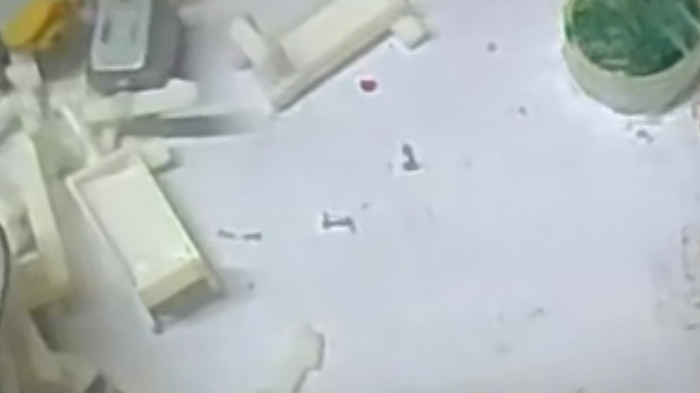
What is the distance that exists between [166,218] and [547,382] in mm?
94

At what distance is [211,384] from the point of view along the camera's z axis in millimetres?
308

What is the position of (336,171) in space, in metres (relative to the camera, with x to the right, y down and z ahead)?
(-0.003, -0.006, 0.328)

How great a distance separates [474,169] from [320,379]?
0.202ft

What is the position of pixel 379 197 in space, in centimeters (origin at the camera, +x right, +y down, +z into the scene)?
(0.7, 0.0, 32.4)

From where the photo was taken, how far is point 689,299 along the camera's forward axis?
0.304m

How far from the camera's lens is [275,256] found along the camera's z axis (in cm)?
32.1

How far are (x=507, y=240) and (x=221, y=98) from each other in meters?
0.080

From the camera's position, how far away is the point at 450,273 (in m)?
0.314

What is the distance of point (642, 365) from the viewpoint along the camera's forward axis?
29.9 cm

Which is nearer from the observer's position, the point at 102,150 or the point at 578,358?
the point at 578,358

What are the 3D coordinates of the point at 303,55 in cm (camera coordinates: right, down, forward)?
(-1.1, -3.4, 34.3)

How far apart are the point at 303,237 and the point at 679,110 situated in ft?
0.302

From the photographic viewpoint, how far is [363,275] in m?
0.316

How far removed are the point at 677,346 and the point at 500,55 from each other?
8.4cm

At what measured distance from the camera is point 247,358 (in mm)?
310

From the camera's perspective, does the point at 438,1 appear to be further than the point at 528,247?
Yes

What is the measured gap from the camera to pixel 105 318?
0.318m

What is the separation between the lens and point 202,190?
33.2cm
